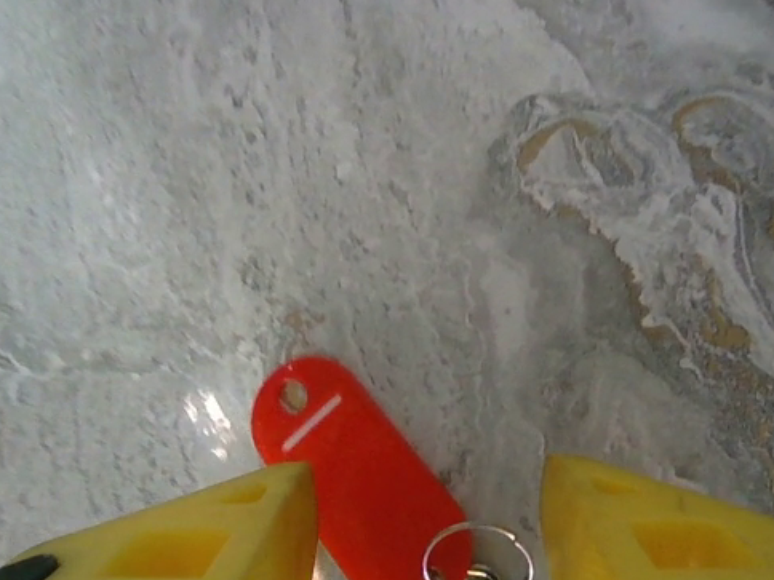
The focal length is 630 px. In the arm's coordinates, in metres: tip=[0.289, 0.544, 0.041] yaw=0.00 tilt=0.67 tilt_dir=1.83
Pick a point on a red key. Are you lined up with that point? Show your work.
Red key: pixel (383, 507)
Going straight down, the gripper lands at: (443, 477)
Gap right in the image ≈ -0.010 m
Gap up in the image ≈ -0.004 m
Image right, in the arm's axes = (cos(yaw), sin(yaw)) = (cos(0.00), sin(0.00)) = (1.000, 0.000)
Image up, in the arm's axes = (-sin(yaw), cos(yaw)) = (0.000, 1.000)
Move = gap right × image right + gap up × image up = -0.010 × (1.000, 0.000) + (-0.004) × (0.000, 1.000) = (-0.010, -0.004) m
Goal = tip + move = (0.289, 0.544) + (-0.010, -0.004) = (0.279, 0.540) m
Distance to move = √((-0.010)² + (-0.004)²) = 0.011 m
Lined up (within 0.02 m)? 0.011 < 0.02, so yes
